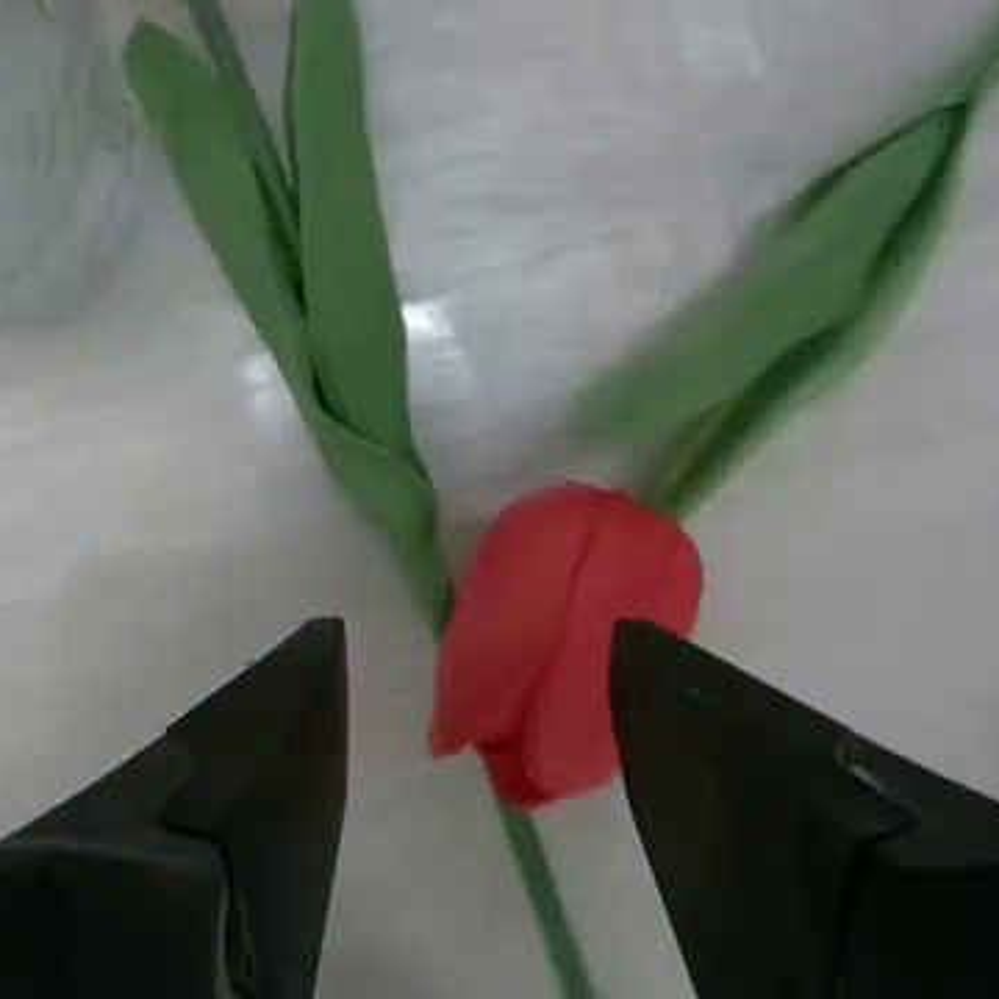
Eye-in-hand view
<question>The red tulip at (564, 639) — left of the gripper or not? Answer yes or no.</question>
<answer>No.</answer>
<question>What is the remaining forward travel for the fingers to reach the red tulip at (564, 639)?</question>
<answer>0.9 centimetres forward.</answer>
